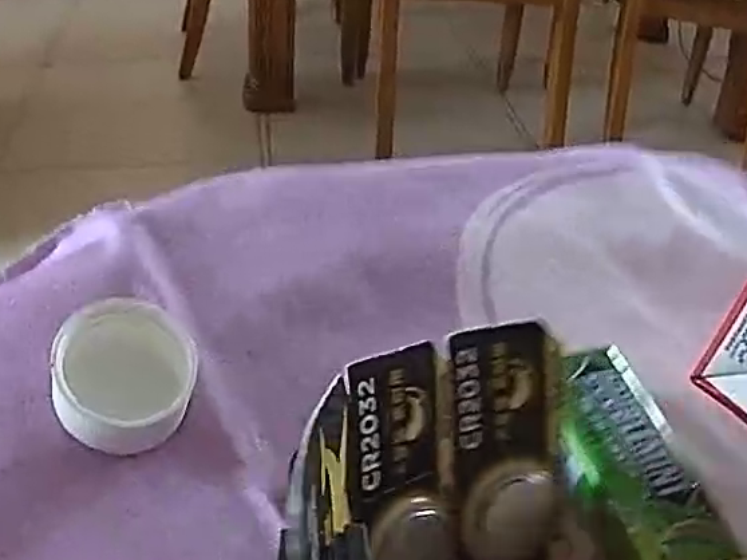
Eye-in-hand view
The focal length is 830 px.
If you pan a magnifier upward starting at the photo's bottom edge, which of the white lid located at 125,378 or the green pack located at 651,489 does it pass over first? The green pack.
To find the white lid located at 125,378 in the image after spotting the green pack located at 651,489, should I look left or right? Left.
Which way, right or left, should the robot turn its wrist to bring the white lid located at 125,378 to the middle of the picture? Left.
Suppose a camera move to centre the green pack located at 651,489 is too large. Which side of centre will the green pack located at 651,489 end up on, left or right? Left.
